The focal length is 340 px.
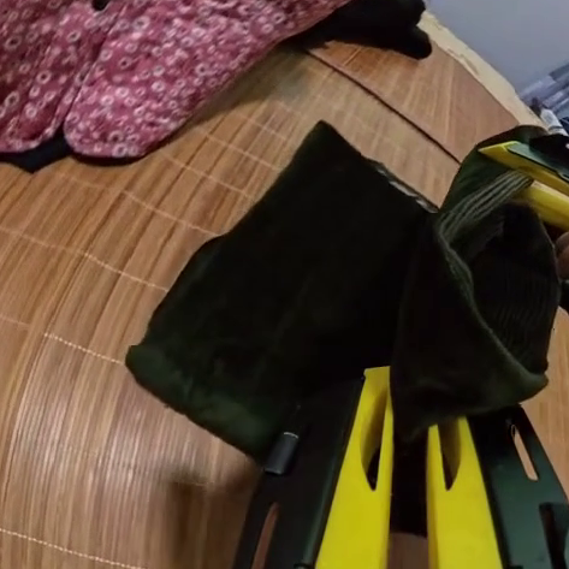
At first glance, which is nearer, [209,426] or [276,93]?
[209,426]

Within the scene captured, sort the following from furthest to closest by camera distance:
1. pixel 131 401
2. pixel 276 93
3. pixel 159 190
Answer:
pixel 276 93 → pixel 159 190 → pixel 131 401

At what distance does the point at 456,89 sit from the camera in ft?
2.77

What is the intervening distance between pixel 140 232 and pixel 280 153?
8.13 inches

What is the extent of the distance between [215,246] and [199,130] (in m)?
0.18

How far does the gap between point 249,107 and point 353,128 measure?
16.7 cm

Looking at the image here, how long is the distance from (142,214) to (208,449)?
224mm

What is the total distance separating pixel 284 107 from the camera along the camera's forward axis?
487 millimetres

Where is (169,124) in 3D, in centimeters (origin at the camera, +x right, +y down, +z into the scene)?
(-13.1, -17.1, 35.3)

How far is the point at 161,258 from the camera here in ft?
1.05

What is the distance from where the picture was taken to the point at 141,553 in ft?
0.64

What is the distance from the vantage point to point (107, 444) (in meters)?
0.23

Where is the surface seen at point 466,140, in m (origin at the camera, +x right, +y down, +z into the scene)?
(0.380, -0.357, 0.689)

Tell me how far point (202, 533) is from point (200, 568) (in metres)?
0.03

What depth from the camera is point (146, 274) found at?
306mm

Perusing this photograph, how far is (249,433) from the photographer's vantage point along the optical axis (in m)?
0.26

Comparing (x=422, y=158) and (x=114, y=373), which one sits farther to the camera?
(x=422, y=158)

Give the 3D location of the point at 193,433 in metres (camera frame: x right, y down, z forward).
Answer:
(-0.078, 0.111, 0.255)

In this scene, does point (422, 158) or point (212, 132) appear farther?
point (422, 158)

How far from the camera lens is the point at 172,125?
0.36 m

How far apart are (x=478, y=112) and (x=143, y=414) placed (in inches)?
41.56

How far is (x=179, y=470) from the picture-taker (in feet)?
0.78

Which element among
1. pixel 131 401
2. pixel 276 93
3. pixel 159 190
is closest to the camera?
pixel 131 401
